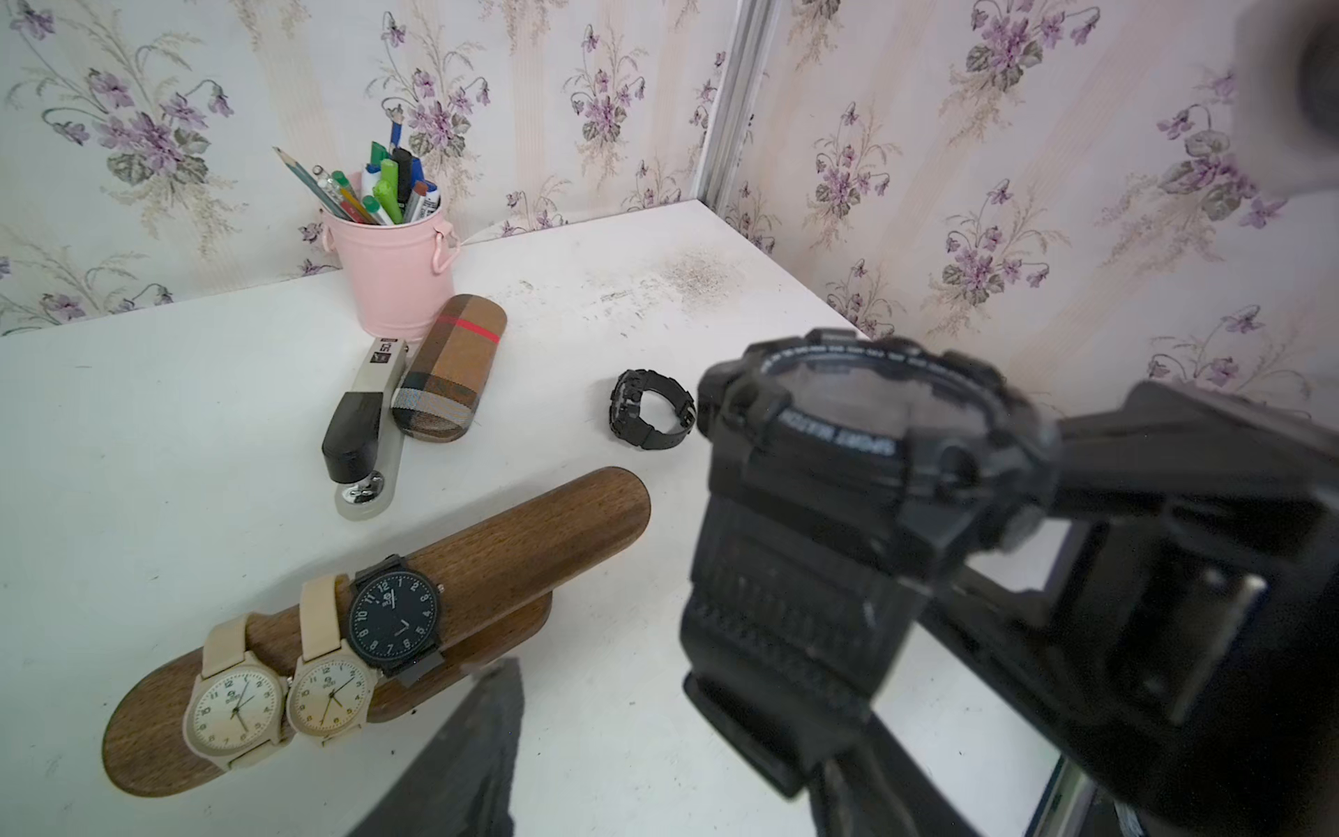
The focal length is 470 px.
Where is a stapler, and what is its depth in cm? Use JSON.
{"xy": [365, 440], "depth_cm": 31.6}
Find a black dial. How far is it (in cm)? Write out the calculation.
Position in the image: (392, 614)
Opposite edges: (366, 583), (419, 648)
Span in pixels = √((419 - 366)² + (648 - 583)²) = 84 px
True span ≈ 3.9 cm
Depth = focal length × true span / span in pixels = 470 × 3.9 / 84 = 21.8 cm
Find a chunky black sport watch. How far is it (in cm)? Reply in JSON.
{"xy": [630, 425], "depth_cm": 40.7}
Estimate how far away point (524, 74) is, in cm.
54.0
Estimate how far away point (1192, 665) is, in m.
0.08
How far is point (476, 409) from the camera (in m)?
0.40
